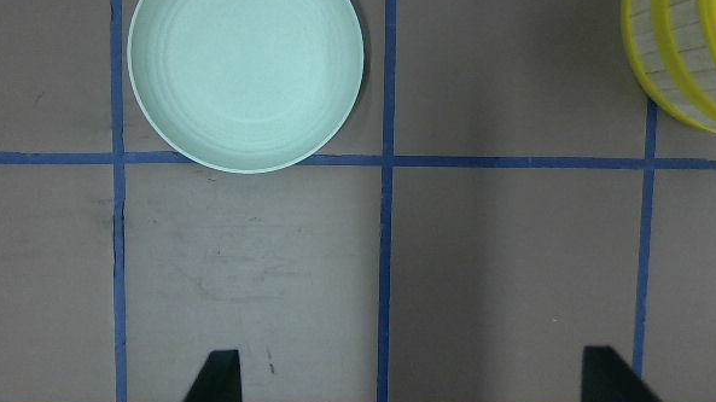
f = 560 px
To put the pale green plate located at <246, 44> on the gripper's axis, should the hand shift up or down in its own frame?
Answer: up
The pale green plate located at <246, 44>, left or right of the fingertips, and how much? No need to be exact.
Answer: left 12 cm
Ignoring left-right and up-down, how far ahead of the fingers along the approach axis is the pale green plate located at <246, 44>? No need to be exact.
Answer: 35 cm
